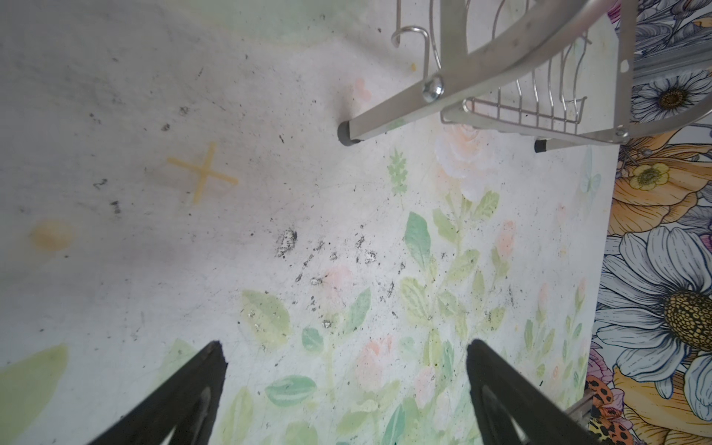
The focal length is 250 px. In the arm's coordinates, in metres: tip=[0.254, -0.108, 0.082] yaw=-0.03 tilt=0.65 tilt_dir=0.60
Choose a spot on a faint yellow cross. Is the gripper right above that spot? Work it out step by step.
Faint yellow cross: pixel (204, 170)
Where the gripper would land: (285, 287)
Error right in the image ≈ -0.041 m
Error up in the image ≈ 0.069 m
Image right, in the arm's axes = (cos(yaw), sin(yaw)) = (cos(-0.03), sin(-0.03)) = (1.000, -0.030)
Image up, in the arm's axes = (-sin(yaw), cos(yaw)) = (0.030, 1.000)
Move = error right × image right + error up × image up = -0.041 × (1.000, -0.030) + 0.069 × (0.030, 1.000) = (-0.039, 0.070) m
Target = tip + move = (0.254, -0.108) + (-0.039, 0.070) = (0.215, -0.038) m
Distance to move = √((-0.039)² + 0.070²) = 0.080 m
Lined up (within 0.02 m)? 0.080 ≥ 0.02, so no
